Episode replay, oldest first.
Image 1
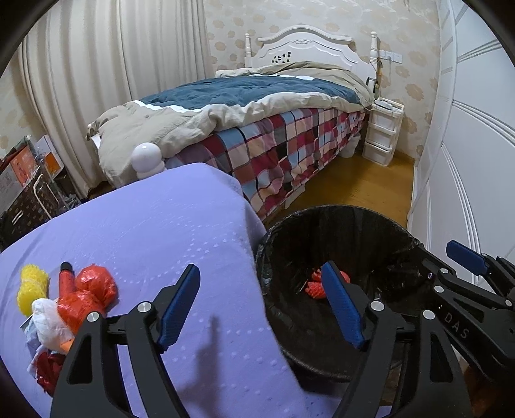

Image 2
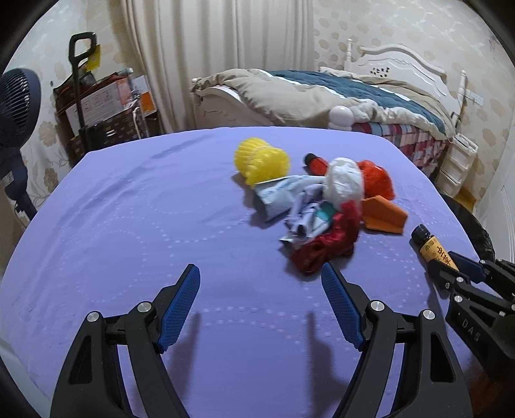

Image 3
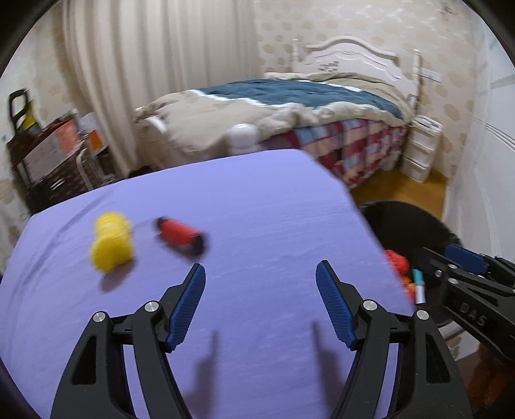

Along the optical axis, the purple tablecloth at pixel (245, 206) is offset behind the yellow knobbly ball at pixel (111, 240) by 81mm.
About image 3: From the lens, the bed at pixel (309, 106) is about 516mm away.
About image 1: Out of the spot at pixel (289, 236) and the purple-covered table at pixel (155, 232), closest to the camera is the purple-covered table at pixel (155, 232).
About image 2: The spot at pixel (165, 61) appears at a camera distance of 1175mm.
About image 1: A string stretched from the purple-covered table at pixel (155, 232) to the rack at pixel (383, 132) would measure 1741mm.
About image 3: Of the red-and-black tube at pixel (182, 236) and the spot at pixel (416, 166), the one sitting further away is the spot at pixel (416, 166).
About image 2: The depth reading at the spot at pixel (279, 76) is 958mm.
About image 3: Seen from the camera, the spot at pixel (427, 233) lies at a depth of 305mm.
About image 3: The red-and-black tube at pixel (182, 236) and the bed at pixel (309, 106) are 533mm apart.
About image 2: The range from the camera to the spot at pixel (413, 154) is 777mm.
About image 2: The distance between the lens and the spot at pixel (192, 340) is 111mm.
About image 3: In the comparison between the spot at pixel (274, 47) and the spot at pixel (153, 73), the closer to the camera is the spot at pixel (153, 73).
